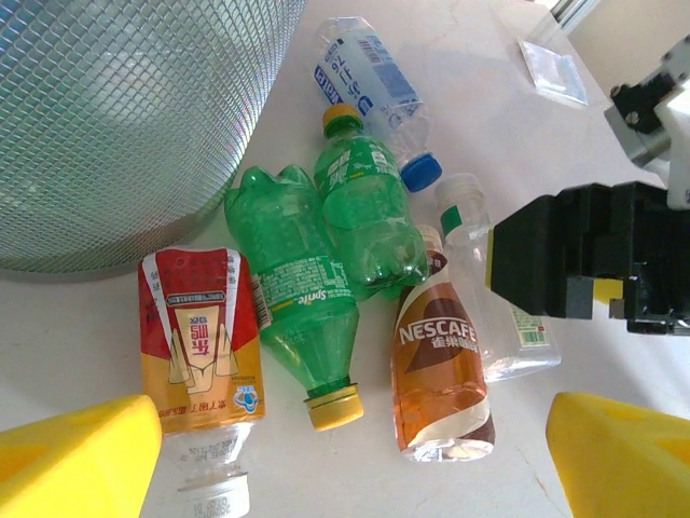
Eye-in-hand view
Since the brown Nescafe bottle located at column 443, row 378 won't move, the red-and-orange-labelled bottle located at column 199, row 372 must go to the right in the image to meet it.
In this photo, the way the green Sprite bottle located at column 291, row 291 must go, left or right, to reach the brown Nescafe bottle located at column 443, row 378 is right.
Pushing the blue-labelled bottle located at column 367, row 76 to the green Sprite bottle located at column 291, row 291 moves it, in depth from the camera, closer
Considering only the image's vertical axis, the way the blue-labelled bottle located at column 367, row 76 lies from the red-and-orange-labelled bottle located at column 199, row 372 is up.
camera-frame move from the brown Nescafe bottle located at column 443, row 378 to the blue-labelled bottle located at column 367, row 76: 1.5 inches left, 8.5 inches up and 3.8 inches forward
